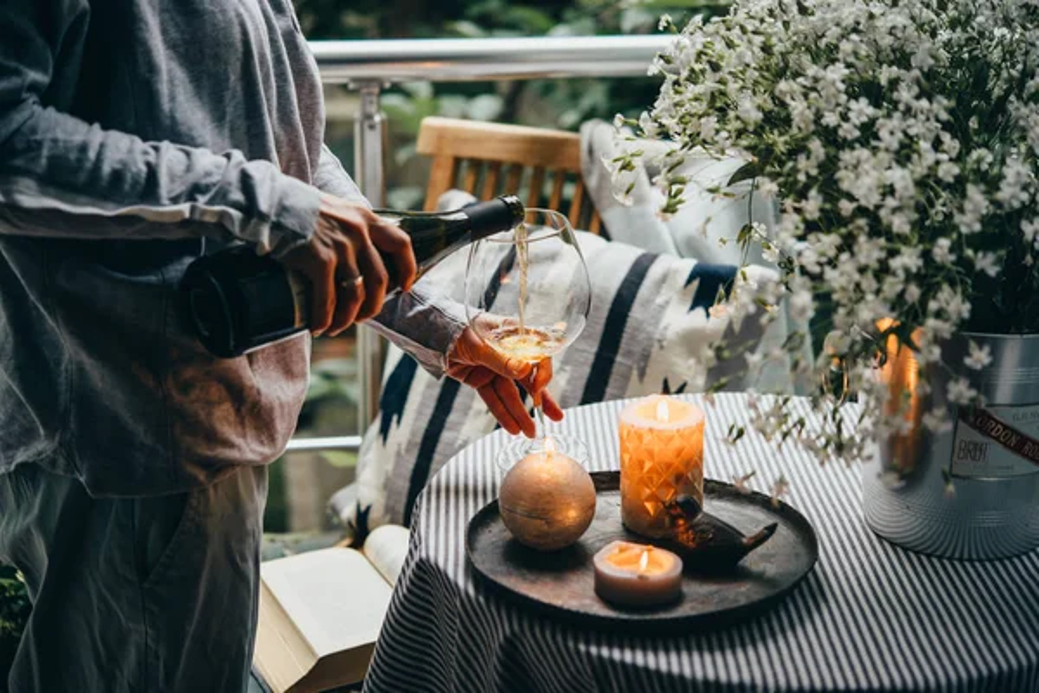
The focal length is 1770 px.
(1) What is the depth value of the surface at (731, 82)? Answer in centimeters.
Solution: 147.6 centimeters
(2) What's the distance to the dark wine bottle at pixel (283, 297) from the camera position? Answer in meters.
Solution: 1.418 meters
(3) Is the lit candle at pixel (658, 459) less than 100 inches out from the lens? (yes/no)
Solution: yes
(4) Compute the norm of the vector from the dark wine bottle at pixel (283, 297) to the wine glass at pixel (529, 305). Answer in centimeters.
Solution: 21.7 centimeters
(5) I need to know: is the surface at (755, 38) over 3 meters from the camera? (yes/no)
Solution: no
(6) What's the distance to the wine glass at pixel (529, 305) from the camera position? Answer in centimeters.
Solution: 150.7 centimeters
